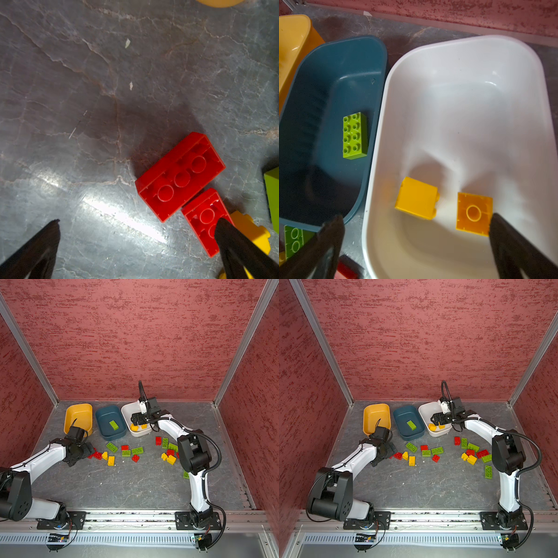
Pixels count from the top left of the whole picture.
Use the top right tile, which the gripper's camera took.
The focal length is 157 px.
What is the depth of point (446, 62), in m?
0.206
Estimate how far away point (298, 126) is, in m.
0.252
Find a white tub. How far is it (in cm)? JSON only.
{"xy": [459, 43], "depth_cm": 18.0}
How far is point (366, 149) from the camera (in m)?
0.242
